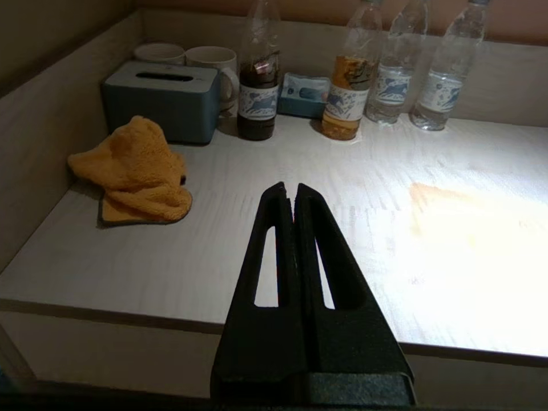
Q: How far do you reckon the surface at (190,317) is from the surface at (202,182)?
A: 21.8 cm
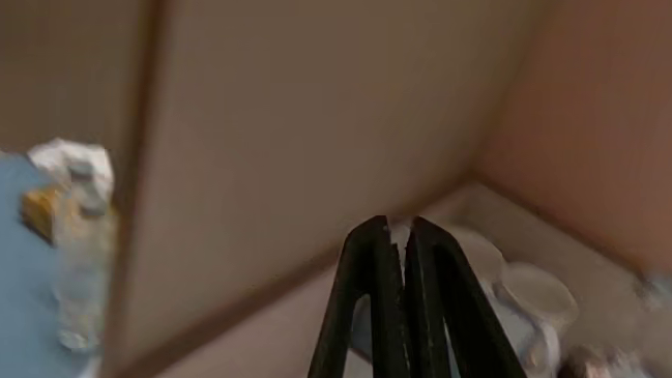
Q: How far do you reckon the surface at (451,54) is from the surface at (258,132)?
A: 24.2 cm
